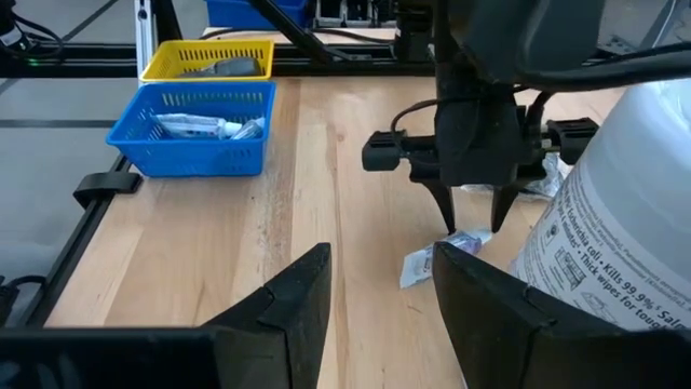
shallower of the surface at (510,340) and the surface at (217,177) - the surface at (510,340)
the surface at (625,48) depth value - 2.69 m
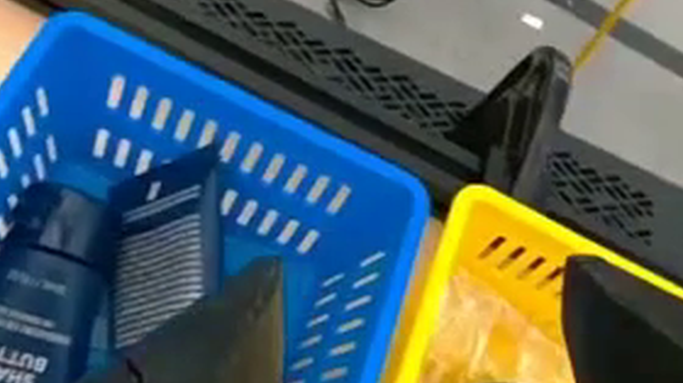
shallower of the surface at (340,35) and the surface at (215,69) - the surface at (215,69)
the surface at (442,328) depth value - 0.24 m
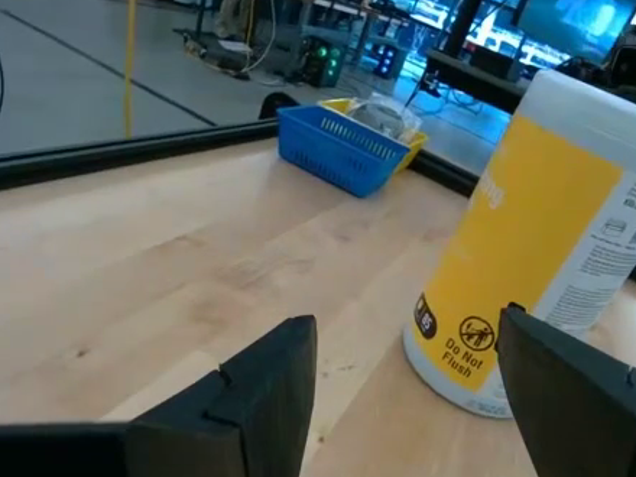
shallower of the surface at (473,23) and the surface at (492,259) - the surface at (492,259)
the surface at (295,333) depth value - 0.09 m
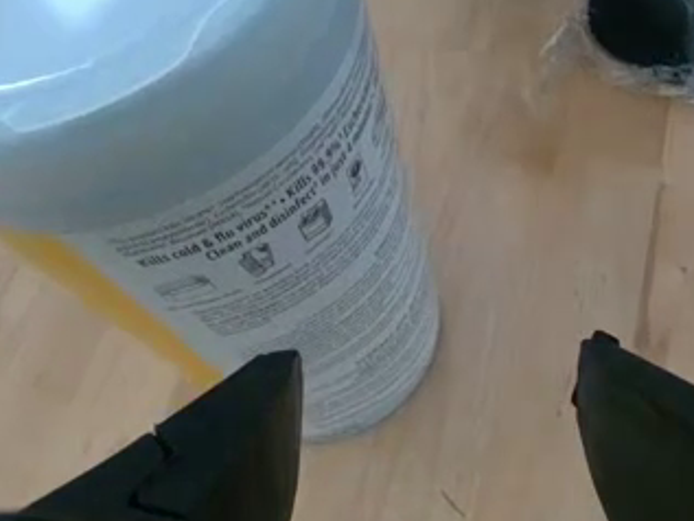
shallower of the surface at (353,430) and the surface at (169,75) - the surface at (169,75)
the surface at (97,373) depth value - 0.33 m
